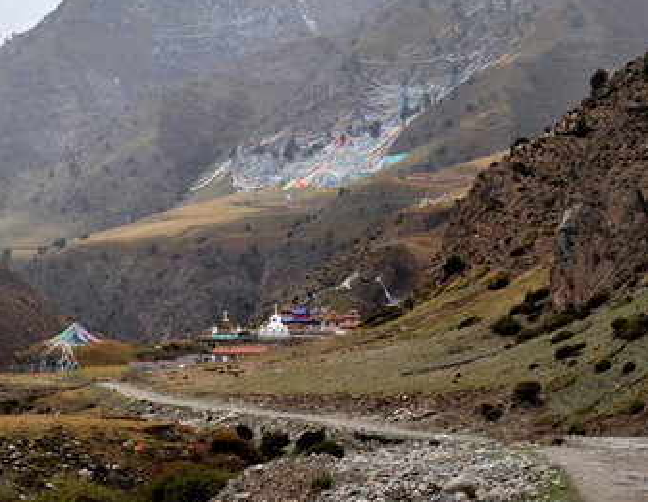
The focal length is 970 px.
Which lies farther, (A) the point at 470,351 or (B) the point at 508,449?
(A) the point at 470,351

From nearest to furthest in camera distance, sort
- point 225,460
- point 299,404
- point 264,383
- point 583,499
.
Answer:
point 583,499
point 225,460
point 299,404
point 264,383

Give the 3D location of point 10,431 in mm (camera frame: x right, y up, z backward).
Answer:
(-14142, -8118, -43280)

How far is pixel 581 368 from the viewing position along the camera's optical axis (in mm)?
46846

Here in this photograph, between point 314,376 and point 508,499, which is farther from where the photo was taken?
point 314,376

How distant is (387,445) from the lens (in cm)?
4369

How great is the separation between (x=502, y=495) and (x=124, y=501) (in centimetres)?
1252

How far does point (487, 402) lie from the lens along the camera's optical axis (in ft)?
159

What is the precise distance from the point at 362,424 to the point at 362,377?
15.6 meters

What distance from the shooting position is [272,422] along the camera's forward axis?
54.8 m

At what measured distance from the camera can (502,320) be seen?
227ft

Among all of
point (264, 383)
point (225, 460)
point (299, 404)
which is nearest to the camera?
point (225, 460)

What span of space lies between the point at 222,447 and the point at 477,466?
1854cm

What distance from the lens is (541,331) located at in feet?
204

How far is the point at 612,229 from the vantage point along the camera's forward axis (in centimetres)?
6854

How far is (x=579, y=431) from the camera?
131ft

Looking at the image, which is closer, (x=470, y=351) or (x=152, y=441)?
(x=152, y=441)

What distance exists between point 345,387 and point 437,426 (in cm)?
1603

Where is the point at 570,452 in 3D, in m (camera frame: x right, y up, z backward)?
(7.44, -6.11, -30.36)

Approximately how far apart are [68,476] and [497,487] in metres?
21.1

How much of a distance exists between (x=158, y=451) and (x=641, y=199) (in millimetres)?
39897

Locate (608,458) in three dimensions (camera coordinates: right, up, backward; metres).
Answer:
(7.93, -5.78, -28.03)

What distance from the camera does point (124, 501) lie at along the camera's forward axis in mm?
29546
